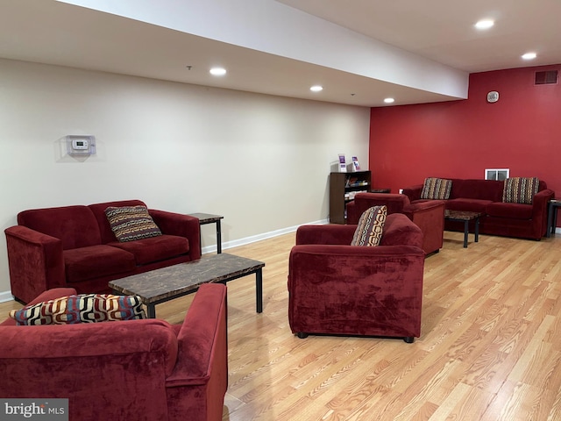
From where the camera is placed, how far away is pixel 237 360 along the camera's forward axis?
102 inches

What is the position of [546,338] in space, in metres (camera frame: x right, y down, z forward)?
(1.85, 0.89, 2.84)

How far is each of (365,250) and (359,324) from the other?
52 cm

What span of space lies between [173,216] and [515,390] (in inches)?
129

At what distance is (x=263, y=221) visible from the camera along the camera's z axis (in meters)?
6.05

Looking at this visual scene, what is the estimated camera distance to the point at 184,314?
327 centimetres

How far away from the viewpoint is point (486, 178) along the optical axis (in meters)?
6.67

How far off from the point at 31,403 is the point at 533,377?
252 cm

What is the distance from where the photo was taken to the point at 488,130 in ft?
21.6

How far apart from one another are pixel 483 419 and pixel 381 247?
1087 millimetres

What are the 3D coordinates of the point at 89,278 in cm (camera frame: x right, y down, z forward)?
(-158, 56, 339)

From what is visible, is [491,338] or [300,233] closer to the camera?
[491,338]

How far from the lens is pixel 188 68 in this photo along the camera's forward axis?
3947 mm

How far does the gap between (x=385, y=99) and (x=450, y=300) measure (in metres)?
3.99

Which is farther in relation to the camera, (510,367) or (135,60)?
(135,60)

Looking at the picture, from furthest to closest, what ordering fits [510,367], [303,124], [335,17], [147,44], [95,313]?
[303,124], [335,17], [147,44], [510,367], [95,313]

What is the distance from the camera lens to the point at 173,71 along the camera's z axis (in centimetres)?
408

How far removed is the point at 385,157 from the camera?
7.89m

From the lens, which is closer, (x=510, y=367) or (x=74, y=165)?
(x=510, y=367)

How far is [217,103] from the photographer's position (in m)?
5.25

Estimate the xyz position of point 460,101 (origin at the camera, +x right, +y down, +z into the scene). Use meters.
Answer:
(3.00, -1.82, 6.80)

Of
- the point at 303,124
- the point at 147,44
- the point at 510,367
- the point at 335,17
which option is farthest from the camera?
the point at 303,124

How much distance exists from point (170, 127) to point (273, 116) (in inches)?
68.5
